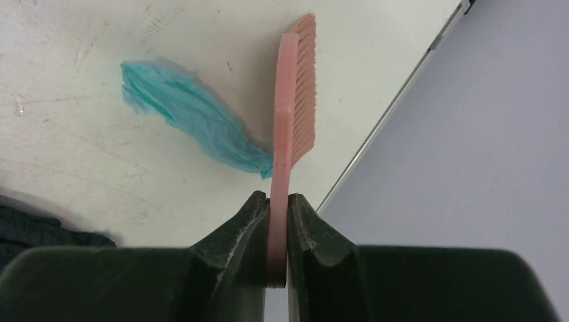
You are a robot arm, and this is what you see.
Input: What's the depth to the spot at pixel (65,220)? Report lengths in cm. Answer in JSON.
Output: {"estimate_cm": 20.4}
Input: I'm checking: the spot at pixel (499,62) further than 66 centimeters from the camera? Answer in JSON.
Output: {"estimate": false}
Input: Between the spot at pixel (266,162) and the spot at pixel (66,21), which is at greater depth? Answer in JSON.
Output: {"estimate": "spot at pixel (266,162)"}
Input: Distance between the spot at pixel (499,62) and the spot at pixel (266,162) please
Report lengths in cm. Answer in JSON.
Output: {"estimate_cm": 27.5}
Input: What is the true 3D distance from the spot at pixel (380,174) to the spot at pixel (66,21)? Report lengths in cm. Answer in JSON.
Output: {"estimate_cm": 32.7}
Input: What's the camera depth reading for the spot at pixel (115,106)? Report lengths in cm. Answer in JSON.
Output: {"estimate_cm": 18.8}
